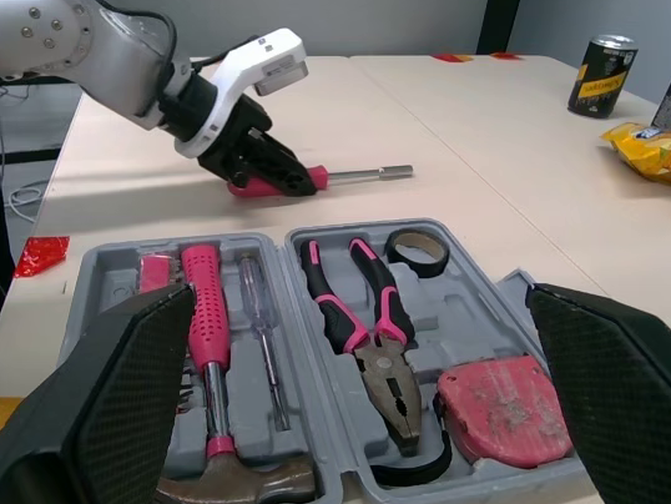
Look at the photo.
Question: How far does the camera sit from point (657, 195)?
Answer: about 48.5 cm

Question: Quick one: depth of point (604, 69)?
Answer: about 59.2 cm

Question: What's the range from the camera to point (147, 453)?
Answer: about 7.4 cm

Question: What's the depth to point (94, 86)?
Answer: about 31.2 cm

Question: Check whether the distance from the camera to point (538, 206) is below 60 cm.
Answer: yes

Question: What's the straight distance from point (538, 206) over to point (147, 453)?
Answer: about 42.9 cm

